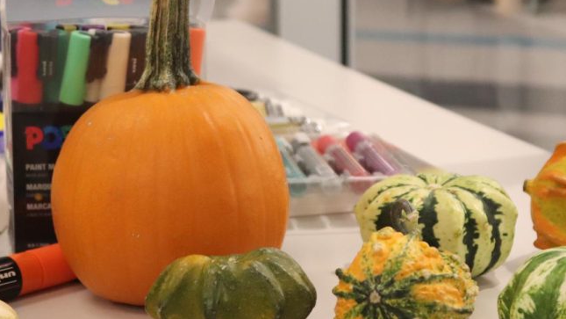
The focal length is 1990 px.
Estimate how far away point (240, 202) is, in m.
1.180
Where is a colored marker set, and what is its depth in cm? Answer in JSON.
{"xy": [72, 48], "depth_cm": 126.0}
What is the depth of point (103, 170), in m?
1.175
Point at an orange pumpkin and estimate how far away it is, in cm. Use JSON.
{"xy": [165, 157], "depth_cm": 116.8}
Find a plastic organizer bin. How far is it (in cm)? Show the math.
Location: (336, 136)
Endpoints: (239, 90), (368, 187)
Apparent size = √((368 − 239)² + (187 − 90)²) = 161 px
Actual size ≈ 11.6 cm
Distance from the camera = focal length × actual size ÷ apparent size = 1990 × 11.6 ÷ 161 = 143.4 cm
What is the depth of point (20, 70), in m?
1.265
